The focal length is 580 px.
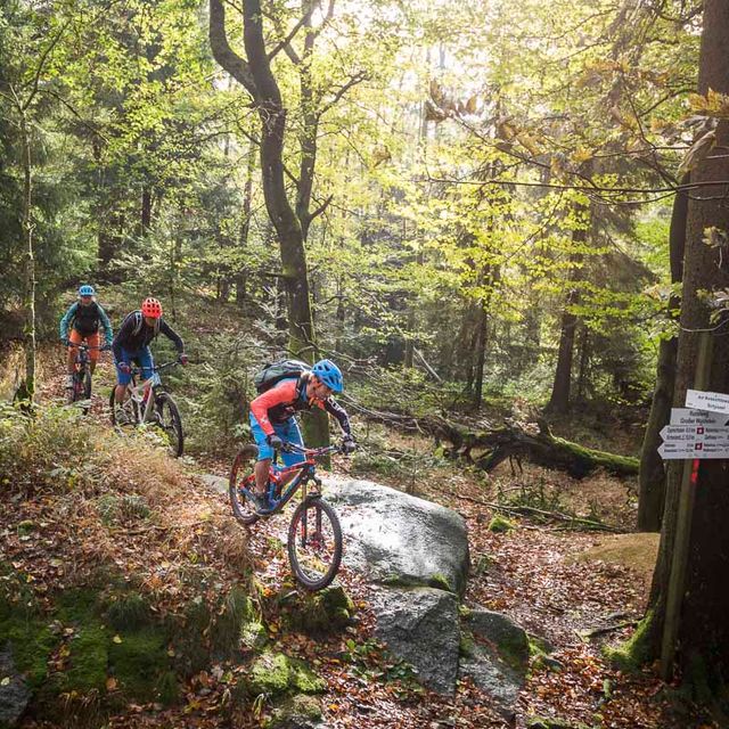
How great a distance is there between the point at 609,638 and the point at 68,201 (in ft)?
46.8

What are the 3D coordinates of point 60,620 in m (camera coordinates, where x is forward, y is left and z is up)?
(4.68, 2.46, -2.07)

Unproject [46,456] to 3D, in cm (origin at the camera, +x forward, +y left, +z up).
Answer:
(635, 350, -101)

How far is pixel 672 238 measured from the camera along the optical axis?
9469 millimetres

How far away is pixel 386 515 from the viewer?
313 inches

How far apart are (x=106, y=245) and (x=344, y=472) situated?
17.9 m

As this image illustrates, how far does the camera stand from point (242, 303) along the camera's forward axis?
2459 centimetres

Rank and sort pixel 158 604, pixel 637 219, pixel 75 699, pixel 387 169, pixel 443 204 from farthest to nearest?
pixel 637 219 → pixel 387 169 → pixel 443 204 → pixel 158 604 → pixel 75 699

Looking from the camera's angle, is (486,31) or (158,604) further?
(486,31)

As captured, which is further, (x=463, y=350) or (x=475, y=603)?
(x=463, y=350)

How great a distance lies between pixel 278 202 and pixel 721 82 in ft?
24.3

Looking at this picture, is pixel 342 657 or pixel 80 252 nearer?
pixel 342 657

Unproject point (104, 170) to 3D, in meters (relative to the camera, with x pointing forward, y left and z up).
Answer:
(20.92, 9.42, 7.03)

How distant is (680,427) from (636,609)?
3269 millimetres

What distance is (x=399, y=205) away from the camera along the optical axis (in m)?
12.5

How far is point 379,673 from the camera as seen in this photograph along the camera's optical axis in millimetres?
5445

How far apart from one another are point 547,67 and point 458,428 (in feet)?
28.0

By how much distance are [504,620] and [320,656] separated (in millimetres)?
2374

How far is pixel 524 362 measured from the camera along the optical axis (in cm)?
2633

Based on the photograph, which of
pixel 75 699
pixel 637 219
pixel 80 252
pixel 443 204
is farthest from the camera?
pixel 637 219

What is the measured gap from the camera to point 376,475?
484 inches

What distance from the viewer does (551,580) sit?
343 inches

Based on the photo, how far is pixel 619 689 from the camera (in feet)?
20.2
